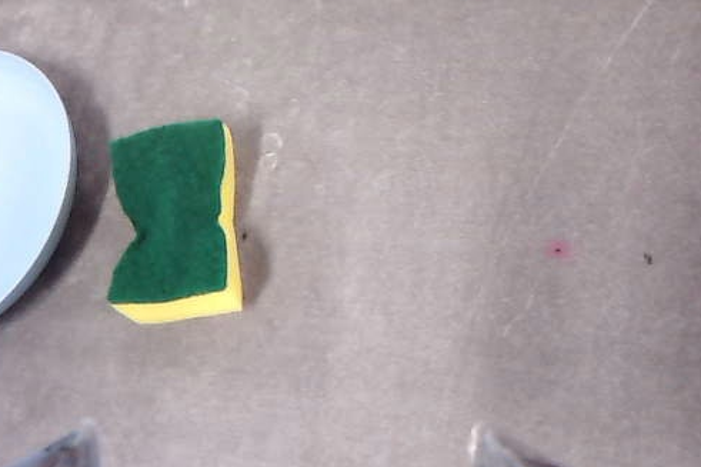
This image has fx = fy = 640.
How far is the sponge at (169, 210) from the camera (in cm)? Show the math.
Physical size ≈ 10.1 cm
Endpoints: (164, 125), (176, 319)
Apparent size = √((176 - 164)² + (319 - 125)²) = 194 px
Distance = focal length · physical size / apparent size = 640 · 10.1 / 194 = 33.3 cm
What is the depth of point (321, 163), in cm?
34.9
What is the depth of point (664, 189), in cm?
29.4
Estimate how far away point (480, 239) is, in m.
0.31
